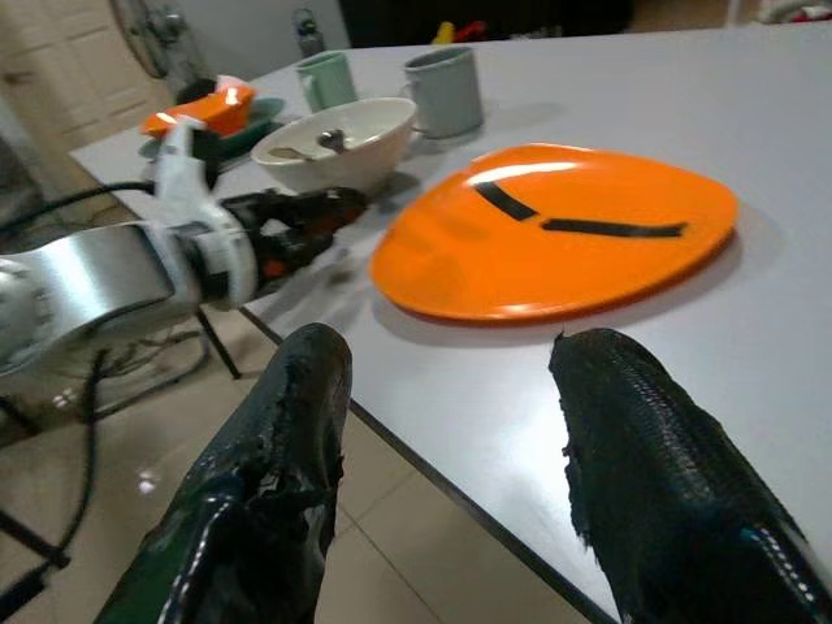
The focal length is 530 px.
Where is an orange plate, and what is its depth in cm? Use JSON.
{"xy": [460, 256], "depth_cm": 35.7}
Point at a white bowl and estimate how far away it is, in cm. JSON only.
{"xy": [368, 163], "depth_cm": 44.9}
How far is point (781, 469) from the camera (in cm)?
18.4
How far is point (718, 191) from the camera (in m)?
0.319
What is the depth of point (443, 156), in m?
0.515
